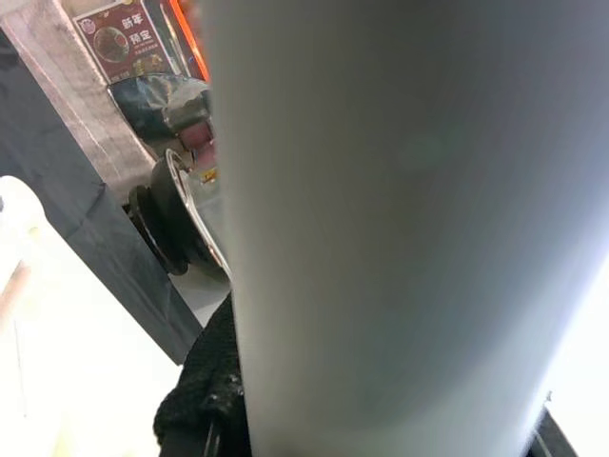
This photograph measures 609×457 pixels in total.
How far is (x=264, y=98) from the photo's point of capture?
0.044 m

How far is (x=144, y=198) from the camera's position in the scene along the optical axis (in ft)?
3.130

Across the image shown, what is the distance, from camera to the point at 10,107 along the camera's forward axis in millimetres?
494

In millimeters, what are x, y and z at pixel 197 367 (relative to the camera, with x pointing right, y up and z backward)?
(-18, -23, -65)

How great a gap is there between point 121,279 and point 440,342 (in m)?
0.601

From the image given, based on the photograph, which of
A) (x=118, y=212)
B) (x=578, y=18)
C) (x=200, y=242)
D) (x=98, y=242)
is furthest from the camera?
(x=200, y=242)

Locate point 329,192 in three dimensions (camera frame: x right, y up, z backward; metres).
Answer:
(0.003, 0.004, -0.045)

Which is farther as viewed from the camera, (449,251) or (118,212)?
(118,212)

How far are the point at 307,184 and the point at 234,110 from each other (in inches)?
0.48

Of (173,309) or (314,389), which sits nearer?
(314,389)

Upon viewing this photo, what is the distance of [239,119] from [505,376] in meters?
0.049

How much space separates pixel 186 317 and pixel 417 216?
0.801 metres

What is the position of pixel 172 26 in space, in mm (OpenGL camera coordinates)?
(-375, 562, -1071)

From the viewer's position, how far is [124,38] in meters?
1.039

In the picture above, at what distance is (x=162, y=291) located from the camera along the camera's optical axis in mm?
722

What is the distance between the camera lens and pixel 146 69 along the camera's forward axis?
3.546ft

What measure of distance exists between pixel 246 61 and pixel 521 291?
0.043m

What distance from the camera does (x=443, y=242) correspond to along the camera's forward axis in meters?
0.045

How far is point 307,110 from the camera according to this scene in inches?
1.70

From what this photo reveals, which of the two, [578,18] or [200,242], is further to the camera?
[200,242]

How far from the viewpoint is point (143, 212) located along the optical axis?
0.935m

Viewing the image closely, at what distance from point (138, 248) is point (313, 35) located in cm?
73.7

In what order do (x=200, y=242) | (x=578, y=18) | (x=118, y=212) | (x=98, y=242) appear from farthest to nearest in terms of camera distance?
1. (x=200, y=242)
2. (x=118, y=212)
3. (x=98, y=242)
4. (x=578, y=18)
